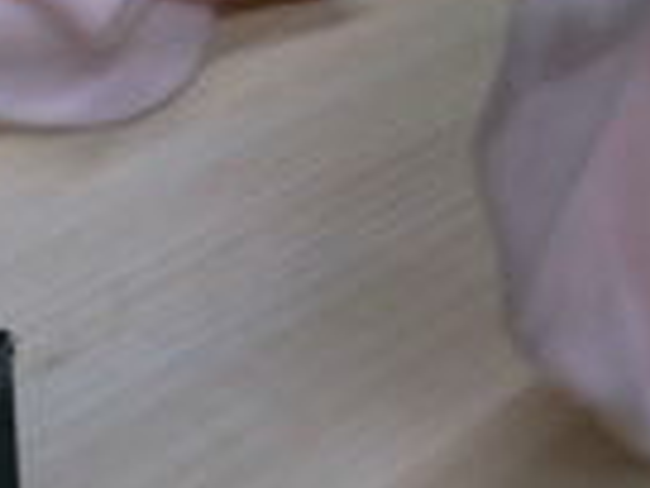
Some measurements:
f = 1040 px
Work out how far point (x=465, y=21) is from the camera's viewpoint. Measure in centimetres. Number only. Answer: 19.6
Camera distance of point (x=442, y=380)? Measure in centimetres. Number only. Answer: 14.6
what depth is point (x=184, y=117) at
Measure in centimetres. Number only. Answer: 16.4
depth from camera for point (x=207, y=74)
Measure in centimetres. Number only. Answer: 17.1
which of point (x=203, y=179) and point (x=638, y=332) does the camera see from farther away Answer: point (x=203, y=179)
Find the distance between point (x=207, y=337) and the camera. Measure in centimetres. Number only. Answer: 14.1
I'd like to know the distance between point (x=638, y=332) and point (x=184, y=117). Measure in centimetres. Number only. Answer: 7.8
